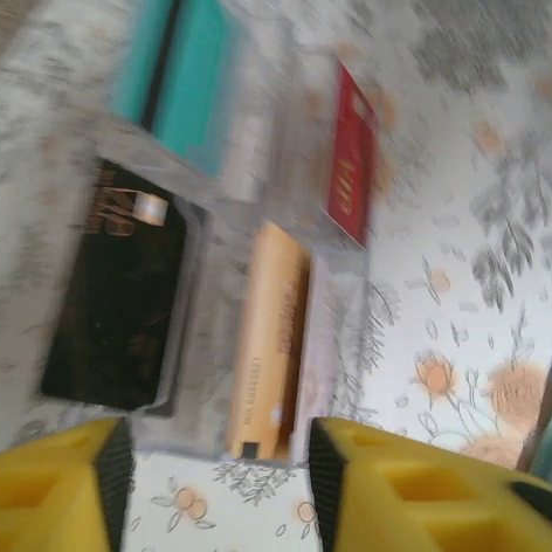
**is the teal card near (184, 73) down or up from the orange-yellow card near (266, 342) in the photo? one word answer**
up

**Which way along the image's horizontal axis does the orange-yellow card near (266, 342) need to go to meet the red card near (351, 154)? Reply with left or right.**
right

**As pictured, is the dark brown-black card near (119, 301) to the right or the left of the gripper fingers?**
left

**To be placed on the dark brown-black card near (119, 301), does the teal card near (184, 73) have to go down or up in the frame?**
down

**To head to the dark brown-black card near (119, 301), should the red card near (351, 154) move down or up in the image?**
down

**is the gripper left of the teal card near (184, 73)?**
no

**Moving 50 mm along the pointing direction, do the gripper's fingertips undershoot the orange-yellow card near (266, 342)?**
yes

